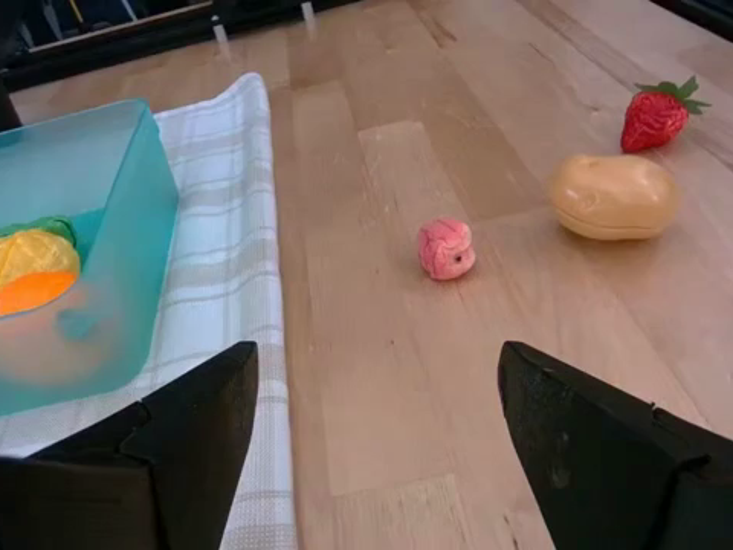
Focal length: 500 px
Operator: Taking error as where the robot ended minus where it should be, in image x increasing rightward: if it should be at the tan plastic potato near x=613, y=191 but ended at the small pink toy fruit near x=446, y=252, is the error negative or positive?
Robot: negative
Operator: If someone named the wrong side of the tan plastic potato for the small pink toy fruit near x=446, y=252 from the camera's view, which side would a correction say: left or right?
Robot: left
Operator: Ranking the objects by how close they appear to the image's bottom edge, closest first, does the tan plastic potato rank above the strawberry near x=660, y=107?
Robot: yes
